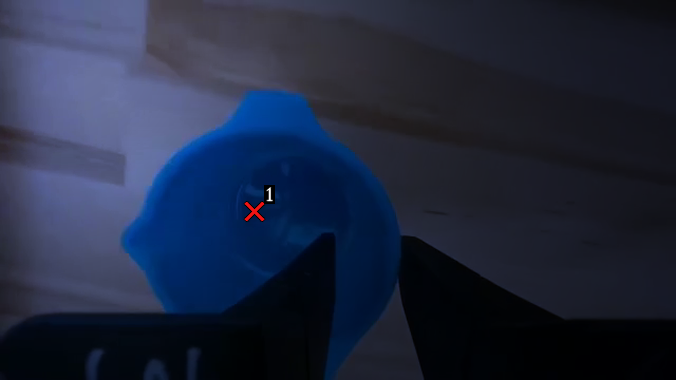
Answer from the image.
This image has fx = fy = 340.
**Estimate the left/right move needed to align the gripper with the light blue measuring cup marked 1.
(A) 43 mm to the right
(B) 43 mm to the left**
B

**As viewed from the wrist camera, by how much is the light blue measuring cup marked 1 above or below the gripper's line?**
5 mm up.

